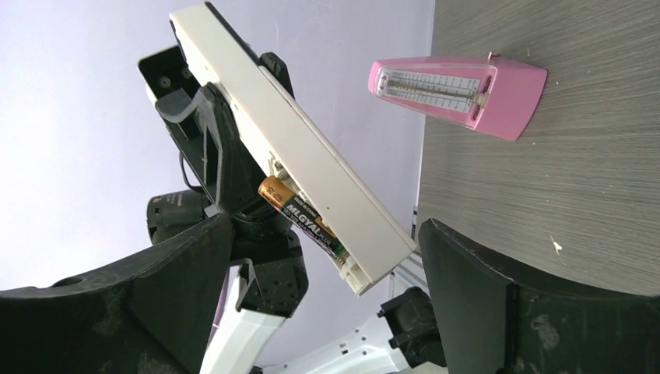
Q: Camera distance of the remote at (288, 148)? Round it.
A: About 5 inches from the camera.
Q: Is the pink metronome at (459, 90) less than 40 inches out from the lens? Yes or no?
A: yes
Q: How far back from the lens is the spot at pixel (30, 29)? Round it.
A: About 22 inches.
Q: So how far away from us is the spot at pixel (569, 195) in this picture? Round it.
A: It's about 14 inches away.
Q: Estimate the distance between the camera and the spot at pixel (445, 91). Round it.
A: Roughly 16 inches from the viewpoint.
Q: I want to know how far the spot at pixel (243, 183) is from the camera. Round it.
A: It's roughly 7 inches from the lens.
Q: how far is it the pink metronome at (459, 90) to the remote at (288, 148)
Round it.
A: 14 inches
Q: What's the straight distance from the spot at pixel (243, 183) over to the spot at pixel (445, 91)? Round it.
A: About 12 inches.
